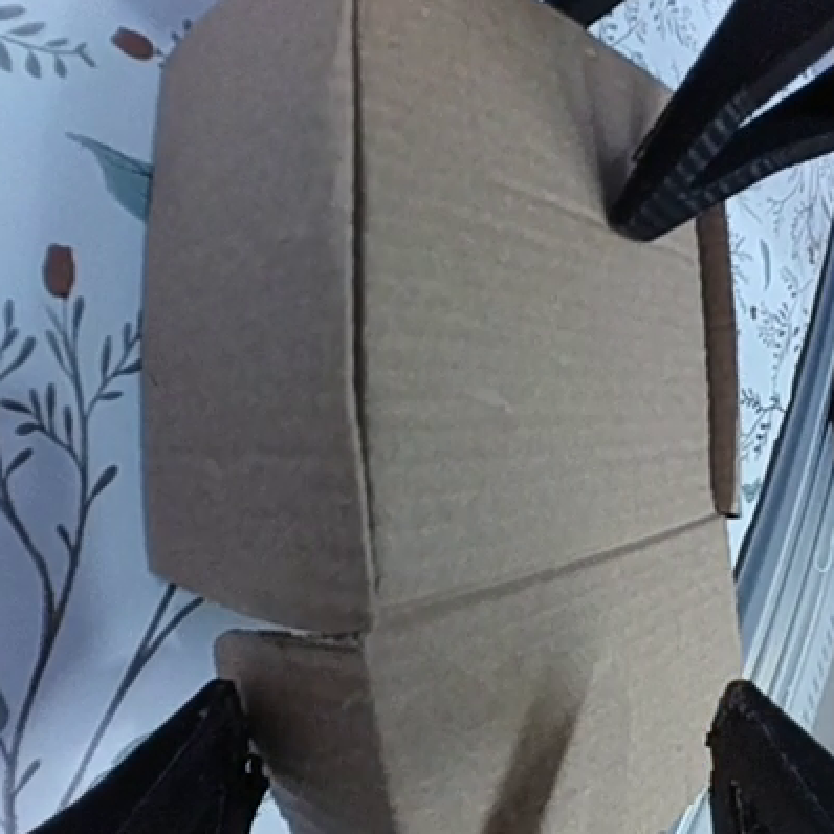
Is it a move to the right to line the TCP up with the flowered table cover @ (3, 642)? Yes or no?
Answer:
no
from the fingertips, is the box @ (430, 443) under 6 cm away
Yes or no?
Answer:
yes
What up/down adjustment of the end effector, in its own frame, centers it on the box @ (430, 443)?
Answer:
up: 4.0 cm
